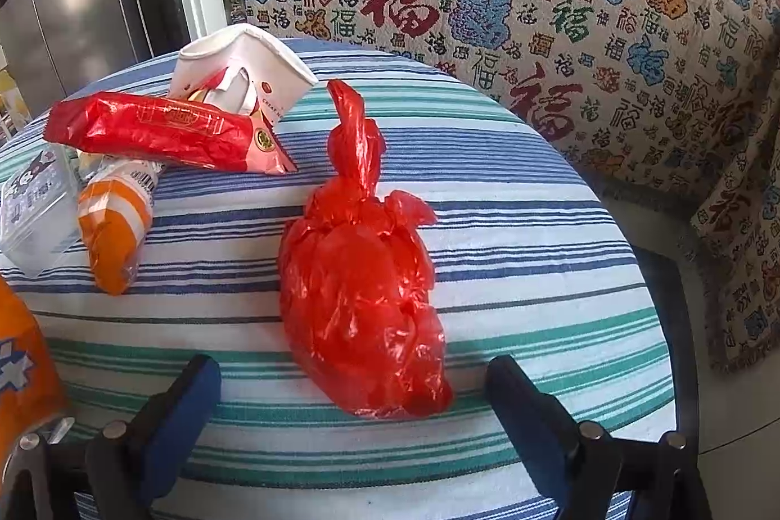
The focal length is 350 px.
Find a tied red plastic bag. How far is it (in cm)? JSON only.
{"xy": [363, 280], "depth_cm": 8.7}
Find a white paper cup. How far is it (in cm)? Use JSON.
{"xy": [244, 66], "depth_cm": 15.4}
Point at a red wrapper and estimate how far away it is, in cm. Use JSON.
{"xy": [160, 133], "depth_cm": 12.6}
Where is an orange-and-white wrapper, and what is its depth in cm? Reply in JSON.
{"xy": [115, 229], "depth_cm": 11.4}
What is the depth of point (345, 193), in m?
0.112
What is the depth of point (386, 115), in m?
0.202
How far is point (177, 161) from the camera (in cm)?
14.3
